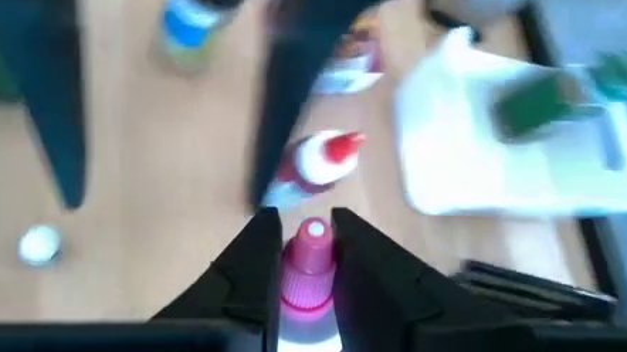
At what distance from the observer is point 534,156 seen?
0.48 meters

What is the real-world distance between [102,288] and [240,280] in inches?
9.27

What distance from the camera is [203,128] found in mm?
328

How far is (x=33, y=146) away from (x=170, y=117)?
91 millimetres

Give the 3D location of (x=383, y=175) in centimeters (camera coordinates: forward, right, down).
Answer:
(39.3, 5.7, -0.1)

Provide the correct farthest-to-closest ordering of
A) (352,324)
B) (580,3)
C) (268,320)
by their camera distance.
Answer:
(580,3) → (352,324) → (268,320)

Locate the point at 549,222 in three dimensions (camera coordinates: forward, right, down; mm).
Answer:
(467, 223, 43)

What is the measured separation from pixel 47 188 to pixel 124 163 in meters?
0.05

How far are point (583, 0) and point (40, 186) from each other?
9.052 ft

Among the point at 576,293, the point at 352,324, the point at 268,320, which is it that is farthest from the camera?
the point at 576,293

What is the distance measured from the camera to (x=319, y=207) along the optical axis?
0.35m

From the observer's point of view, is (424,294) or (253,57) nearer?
(424,294)

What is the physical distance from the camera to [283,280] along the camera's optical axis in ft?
0.32

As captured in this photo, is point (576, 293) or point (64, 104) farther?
point (576, 293)

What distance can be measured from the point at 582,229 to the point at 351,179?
26.1 cm

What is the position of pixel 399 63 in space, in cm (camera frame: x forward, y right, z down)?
(44.0, 8.0, -10.7)

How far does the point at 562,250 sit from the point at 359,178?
224 mm

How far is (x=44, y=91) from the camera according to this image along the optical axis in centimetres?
11.0

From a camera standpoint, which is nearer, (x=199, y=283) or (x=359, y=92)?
(x=199, y=283)

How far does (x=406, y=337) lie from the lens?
6.4cm

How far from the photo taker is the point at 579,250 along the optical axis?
0.48 m

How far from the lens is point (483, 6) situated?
455 millimetres

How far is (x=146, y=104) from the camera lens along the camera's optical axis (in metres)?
0.31
